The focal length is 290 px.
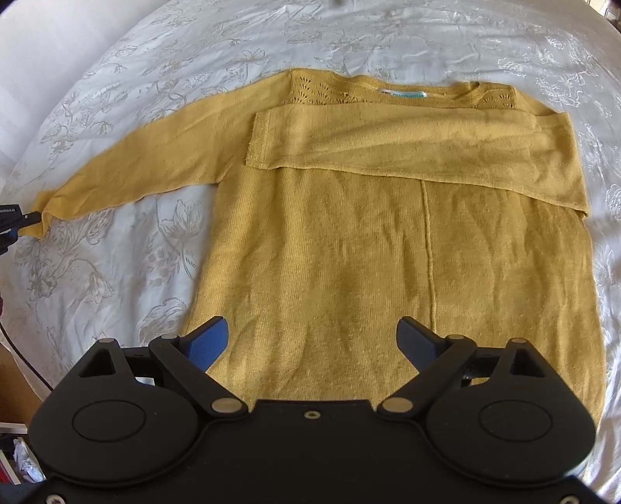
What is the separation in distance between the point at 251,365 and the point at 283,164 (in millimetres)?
179

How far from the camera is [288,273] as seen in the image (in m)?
0.226

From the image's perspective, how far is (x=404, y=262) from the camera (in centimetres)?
21.6

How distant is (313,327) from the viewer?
0.685 feet

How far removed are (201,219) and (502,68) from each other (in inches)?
17.74

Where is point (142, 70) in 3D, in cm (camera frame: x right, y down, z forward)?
(-34.6, -37.1, 41.8)

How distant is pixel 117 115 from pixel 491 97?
1.826 feet

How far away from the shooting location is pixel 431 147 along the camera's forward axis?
254mm

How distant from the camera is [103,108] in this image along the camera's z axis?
37.7 cm

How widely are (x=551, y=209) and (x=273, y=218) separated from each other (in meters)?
0.270

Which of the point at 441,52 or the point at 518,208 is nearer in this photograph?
the point at 518,208

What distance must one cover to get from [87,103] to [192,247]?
0.480m

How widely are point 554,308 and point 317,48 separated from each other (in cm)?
42.4

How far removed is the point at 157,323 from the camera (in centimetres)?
22.4

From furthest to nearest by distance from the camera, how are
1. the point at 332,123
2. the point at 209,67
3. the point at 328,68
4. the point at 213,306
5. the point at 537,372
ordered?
the point at 209,67
the point at 328,68
the point at 332,123
the point at 213,306
the point at 537,372

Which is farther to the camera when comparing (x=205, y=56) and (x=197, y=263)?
(x=205, y=56)

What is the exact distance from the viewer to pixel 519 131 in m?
0.241

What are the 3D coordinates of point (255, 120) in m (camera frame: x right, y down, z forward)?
(-0.065, -0.147, 0.289)

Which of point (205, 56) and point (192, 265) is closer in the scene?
point (192, 265)

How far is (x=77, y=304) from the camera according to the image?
239 millimetres

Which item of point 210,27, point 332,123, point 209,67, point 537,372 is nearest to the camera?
point 537,372

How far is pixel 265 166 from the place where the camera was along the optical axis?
0.874 feet

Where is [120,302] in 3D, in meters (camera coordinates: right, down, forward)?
(-0.196, 0.048, 0.241)
